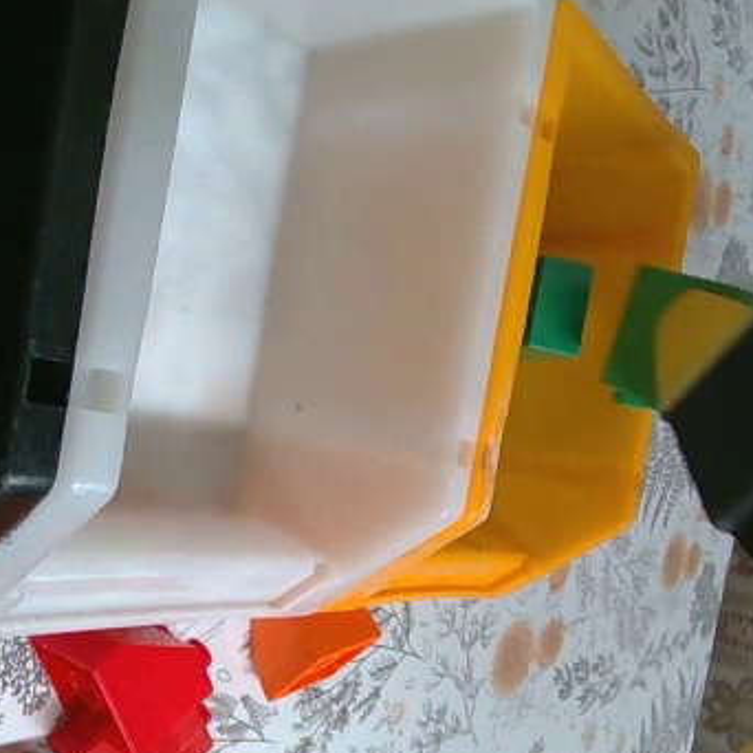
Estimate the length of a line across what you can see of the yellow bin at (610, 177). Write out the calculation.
Real span: about 18.4 cm
Opposite edges: (476, 596), (653, 103)
Span in the image = sqrt((653 - 476)^2 + (596 - 103)^2) = 524 px
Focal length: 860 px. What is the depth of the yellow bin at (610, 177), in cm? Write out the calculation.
Depth = focal length * real span / span in the image = 860 * 18.4 / 524 = 30.2 cm
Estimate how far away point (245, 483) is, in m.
0.27
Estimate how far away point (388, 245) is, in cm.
24.1
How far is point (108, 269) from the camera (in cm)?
13.7
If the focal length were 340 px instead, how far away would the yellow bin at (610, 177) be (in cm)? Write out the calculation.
Depth = focal length * real span / span in the image = 340 * 18.4 / 524 = 11.9 cm
